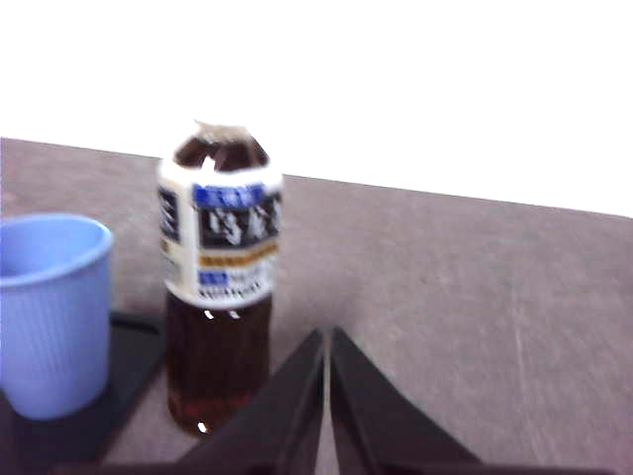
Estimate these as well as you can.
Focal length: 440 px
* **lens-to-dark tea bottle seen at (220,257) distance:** 8.5 in
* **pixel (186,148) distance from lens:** 8.3 in
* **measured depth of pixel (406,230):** 23.1 in
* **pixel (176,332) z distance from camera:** 9.6 in
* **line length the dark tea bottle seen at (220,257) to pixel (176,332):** 2.3 in
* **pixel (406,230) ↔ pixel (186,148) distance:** 16.4 in
